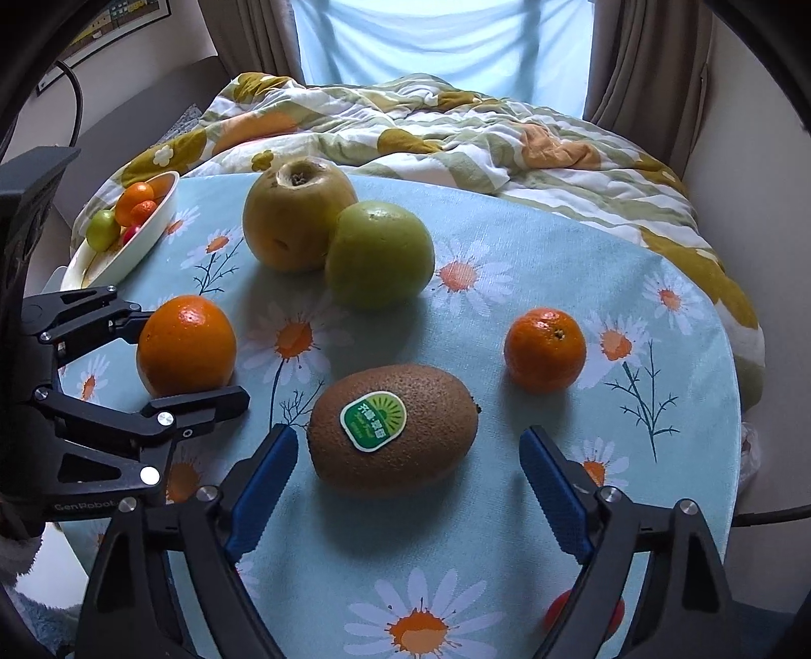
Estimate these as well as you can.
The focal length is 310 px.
The brown kiwi located at (393, 429) won't move. To reach it, does the green apple located at (380, 254) go up or down in the image?
Answer: down
Express, in the camera's frame, the shift needed to bring the yellow pear located at (297, 221) to the location of the brown kiwi located at (393, 429): left/right, up/down, forward/back.
Answer: right 5.1 cm, down 9.0 cm, back 4.5 cm
Quick one: the brown kiwi located at (393, 429) narrower than 5 cm? Reply YES or NO.
Answer: NO
in the photo, does the yellow pear located at (297, 221) have to go down or up to get to the small mandarin located at (545, 350)?
Answer: down
